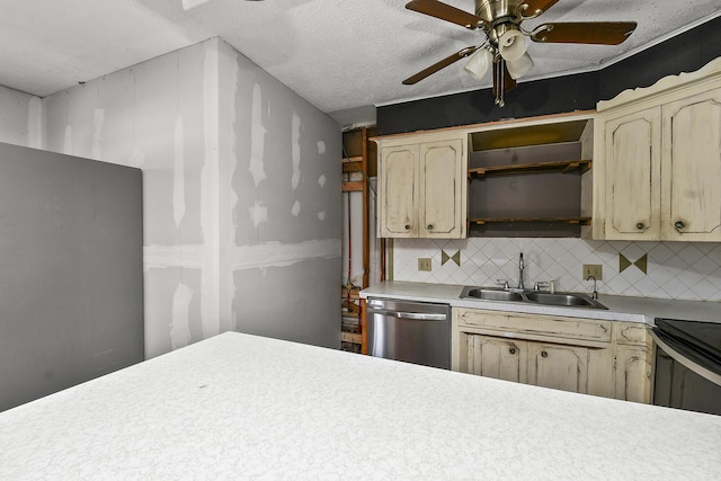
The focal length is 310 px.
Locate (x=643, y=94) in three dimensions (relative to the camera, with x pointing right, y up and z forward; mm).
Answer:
(1698, 877, 1876)

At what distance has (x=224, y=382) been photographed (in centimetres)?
88

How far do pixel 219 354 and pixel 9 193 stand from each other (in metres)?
1.36

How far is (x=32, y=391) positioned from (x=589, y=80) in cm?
385

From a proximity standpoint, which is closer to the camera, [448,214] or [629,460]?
[629,460]

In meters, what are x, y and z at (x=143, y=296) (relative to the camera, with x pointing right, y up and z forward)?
(-1.44, -0.38, 2.09)

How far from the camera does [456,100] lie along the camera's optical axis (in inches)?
101

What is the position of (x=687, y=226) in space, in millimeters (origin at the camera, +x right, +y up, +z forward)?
(1832, 76, 1753)

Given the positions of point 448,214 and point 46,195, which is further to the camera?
point 448,214

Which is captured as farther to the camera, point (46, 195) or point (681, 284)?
point (681, 284)

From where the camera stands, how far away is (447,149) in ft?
8.09

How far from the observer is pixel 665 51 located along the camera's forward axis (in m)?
1.85

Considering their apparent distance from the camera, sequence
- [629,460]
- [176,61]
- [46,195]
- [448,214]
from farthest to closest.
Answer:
[448,214], [176,61], [46,195], [629,460]

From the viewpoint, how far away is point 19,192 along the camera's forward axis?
4.93ft

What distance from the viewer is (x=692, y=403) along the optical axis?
141 centimetres

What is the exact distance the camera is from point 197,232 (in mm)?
1909

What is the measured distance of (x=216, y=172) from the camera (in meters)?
1.86

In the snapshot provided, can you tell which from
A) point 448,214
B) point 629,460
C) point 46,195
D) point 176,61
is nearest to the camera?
point 629,460

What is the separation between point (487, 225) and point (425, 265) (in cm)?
63

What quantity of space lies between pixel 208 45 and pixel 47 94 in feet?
5.66

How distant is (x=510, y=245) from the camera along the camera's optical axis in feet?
8.49

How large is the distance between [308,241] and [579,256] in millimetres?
2170

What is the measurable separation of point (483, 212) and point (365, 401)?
229cm
